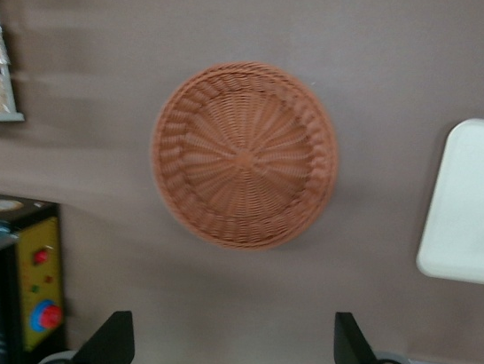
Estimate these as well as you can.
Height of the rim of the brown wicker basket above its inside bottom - 47 millimeters
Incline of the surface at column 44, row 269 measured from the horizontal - 87 deg
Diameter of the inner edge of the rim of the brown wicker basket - 275 millimeters
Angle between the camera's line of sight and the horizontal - 75 deg
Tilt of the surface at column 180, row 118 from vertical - 35 deg
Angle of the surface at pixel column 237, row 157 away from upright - 88 deg
